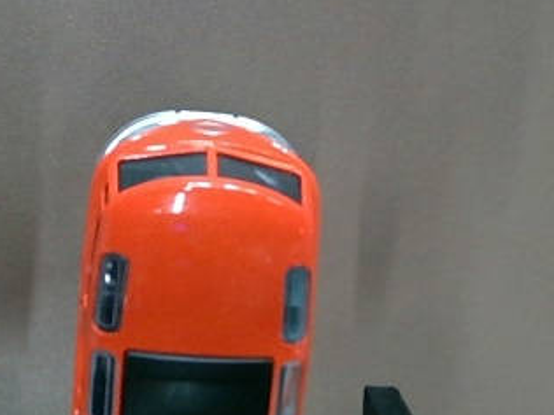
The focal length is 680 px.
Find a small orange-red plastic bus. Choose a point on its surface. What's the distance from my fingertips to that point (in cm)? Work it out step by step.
Where the fingertips would meet: at (166, 404), depth ≈ 16.4 cm
Small orange-red plastic bus: at (205, 202), depth ≈ 12.0 cm
Forward = object depth - fingertip depth = 12.0 - 16.4 = -4.4 cm
Right of the fingertips ≈ 1.0 cm
Down from the fingertips ≈ -5.3 cm
Straight-line distance = √(forward² + right² + down²) = √((-4.4)² + 1.0² + (-5.3)²) = 7.0 cm
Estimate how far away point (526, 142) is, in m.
0.175
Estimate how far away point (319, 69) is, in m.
0.170
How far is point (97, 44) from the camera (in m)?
0.166
